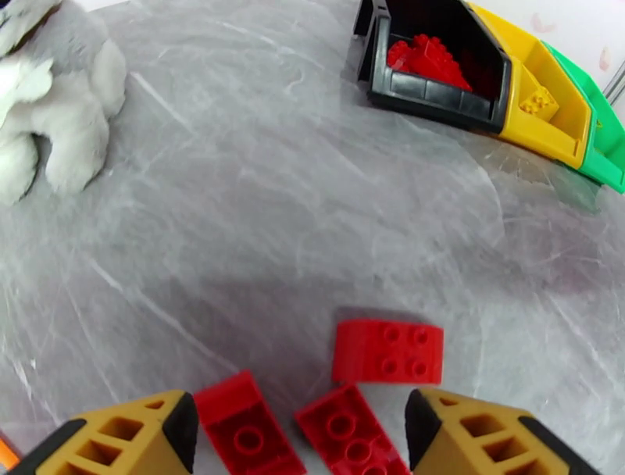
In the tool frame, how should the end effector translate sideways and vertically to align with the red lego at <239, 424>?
left 0.032 m, down 0.047 m
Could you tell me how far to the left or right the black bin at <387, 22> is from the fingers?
right 0.058 m
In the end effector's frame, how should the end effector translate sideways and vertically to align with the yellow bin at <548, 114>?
right 0.263 m, up 0.094 m
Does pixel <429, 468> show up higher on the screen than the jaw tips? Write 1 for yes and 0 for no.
0
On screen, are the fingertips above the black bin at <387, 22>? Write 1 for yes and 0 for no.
0
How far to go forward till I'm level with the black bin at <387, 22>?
0.181 m
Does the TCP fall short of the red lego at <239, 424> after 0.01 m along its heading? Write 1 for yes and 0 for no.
1
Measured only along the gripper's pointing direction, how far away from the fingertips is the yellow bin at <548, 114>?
0.231 m
